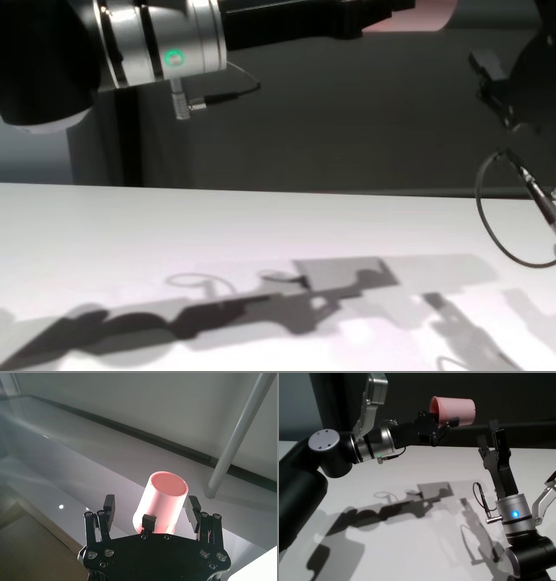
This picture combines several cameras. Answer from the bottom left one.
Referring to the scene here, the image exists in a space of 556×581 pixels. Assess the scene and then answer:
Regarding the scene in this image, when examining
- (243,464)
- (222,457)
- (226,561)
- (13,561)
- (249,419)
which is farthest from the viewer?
(13,561)

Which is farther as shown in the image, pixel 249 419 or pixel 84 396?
pixel 84 396

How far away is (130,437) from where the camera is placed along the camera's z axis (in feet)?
3.847

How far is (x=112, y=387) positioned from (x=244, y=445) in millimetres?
833

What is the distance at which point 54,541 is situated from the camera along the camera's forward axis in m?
1.241

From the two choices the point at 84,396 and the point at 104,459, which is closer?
the point at 104,459

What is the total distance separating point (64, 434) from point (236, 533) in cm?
111.7

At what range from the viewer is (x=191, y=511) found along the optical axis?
0.549ft

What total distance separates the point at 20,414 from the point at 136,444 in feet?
3.282

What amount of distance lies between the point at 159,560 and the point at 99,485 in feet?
3.162

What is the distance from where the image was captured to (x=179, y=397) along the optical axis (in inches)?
33.68

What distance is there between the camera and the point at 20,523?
1332mm

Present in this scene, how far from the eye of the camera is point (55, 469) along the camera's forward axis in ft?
4.205

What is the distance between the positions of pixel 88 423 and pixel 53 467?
0.414 meters

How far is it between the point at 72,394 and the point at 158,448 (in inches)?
32.24

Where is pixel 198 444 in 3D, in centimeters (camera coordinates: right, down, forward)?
(32.4, -19.1, 93.7)

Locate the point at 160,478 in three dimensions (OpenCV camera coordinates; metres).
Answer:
(0.028, -0.001, 0.234)

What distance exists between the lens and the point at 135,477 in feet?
2.798

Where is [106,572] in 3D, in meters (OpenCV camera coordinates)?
(-0.019, 0.053, 0.096)

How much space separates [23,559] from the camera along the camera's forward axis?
115.1cm

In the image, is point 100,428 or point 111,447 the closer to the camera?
point 111,447

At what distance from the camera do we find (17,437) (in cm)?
135.6

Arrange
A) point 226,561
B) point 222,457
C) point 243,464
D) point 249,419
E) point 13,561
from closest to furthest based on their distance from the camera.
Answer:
1. point 226,561
2. point 249,419
3. point 222,457
4. point 243,464
5. point 13,561
